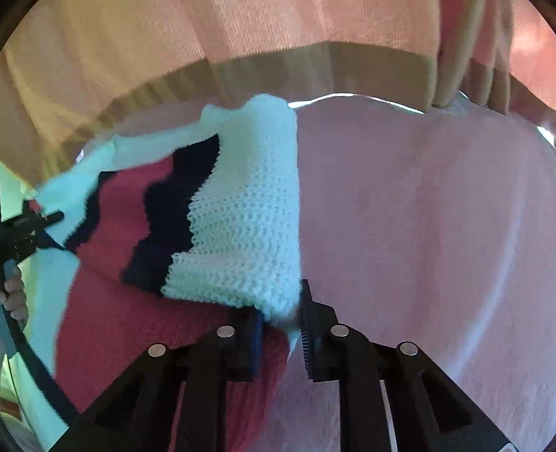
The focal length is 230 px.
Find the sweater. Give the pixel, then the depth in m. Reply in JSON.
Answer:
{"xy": [245, 220], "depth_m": 0.113}

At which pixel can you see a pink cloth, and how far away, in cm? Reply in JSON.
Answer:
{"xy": [427, 224], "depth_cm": 13.3}

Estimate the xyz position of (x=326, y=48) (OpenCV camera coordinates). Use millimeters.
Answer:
(52, -197, 188)

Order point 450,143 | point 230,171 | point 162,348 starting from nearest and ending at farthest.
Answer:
point 162,348
point 230,171
point 450,143

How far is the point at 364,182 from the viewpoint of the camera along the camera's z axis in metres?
0.164

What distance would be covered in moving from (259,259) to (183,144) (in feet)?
0.705

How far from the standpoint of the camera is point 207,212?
12.7 cm

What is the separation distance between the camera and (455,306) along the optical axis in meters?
0.099

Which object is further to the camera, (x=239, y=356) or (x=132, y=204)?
(x=132, y=204)

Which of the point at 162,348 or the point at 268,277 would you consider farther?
the point at 268,277

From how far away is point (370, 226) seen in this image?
0.143 m

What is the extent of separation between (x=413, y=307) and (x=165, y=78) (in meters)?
0.409

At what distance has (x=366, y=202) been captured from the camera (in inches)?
6.06

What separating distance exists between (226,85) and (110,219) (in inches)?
7.77

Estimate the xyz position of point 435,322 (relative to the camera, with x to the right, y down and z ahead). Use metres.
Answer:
(0.091, 0.055, 0.098)

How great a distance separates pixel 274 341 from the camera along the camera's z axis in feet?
0.316

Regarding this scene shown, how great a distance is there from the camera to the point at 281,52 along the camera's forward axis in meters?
0.193

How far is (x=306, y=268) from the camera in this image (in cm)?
13.6

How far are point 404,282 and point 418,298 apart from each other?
0.56 inches
